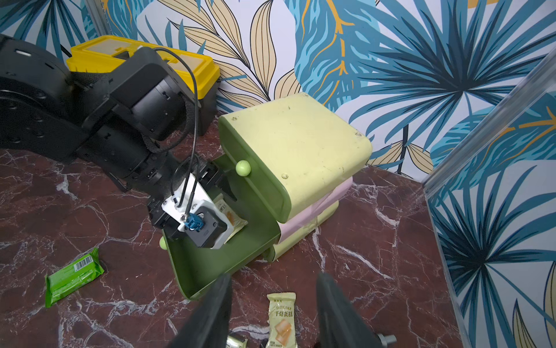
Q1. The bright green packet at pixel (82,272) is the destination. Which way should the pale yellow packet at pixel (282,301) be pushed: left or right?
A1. left

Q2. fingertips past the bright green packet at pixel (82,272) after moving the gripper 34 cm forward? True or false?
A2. true

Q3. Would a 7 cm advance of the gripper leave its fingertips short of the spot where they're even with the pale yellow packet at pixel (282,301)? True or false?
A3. true

